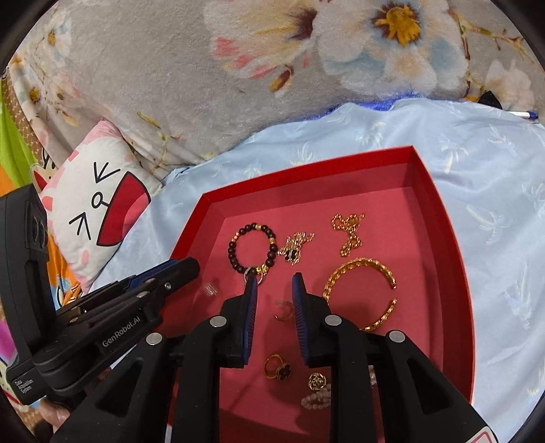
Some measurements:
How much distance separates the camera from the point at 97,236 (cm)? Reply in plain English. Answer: In camera coordinates, the point at 97,236 has a depth of 36.8 cm.
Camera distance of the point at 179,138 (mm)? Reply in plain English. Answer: The estimated depth of the point at 179,138 from the camera is 394 mm.
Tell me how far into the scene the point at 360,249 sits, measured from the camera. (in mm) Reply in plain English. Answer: The camera is separated from the point at 360,249 by 168 mm.
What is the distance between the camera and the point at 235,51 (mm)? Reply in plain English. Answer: Seen from the camera, the point at 235,51 lies at a depth of 219 mm.
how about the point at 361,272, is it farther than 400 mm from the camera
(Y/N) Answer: N
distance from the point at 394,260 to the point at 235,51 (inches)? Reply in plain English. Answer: The segment joining the point at 394,260 and the point at 235,51 has a length of 12.8 in.
